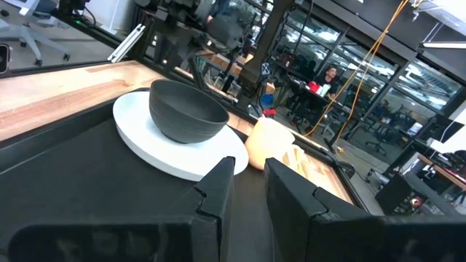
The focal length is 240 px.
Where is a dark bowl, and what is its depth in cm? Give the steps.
Pixel: (180, 116)
Edges: (149, 100), (221, 129)
Size in the image = √((221 - 149)² + (129 - 100)²) = 78 px
Actual size ≈ 12.8 cm
Depth = focal length × actual size / size in the image = 240 × 12.8 / 78 = 39.4 cm
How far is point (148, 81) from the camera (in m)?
0.639
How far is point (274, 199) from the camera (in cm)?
8.9
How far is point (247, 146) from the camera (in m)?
0.515
